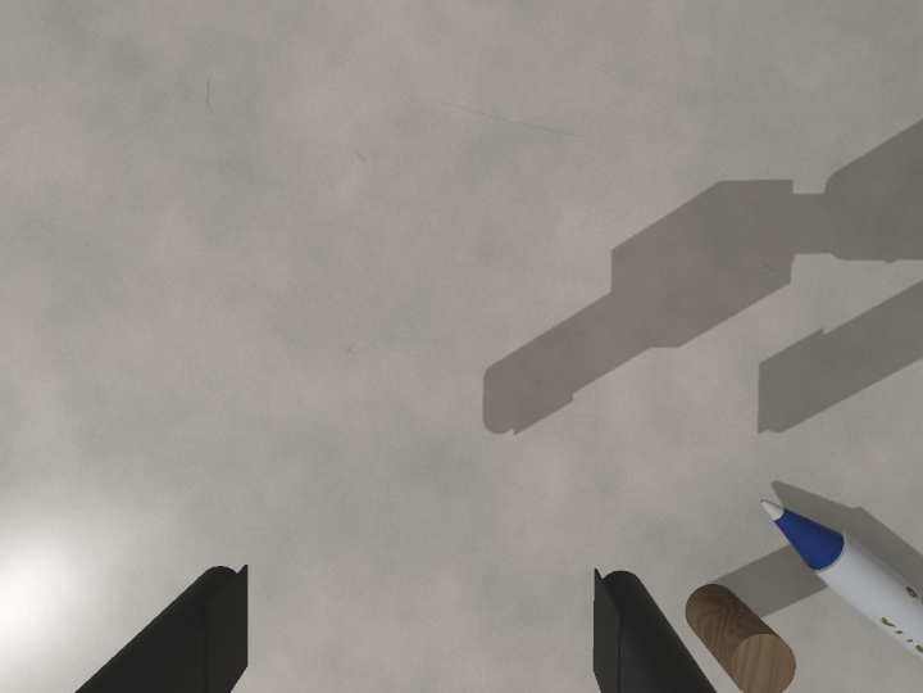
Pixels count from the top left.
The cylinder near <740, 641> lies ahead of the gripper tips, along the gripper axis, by 1.8 inches.
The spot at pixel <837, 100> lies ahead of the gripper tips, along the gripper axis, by 3.3 inches.
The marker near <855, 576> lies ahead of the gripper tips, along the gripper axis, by 2.6 inches.
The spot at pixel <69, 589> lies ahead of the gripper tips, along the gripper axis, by 3.1 inches.
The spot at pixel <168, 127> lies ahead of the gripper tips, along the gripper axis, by 3.1 inches.
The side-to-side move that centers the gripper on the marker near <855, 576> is 5.3 inches right.
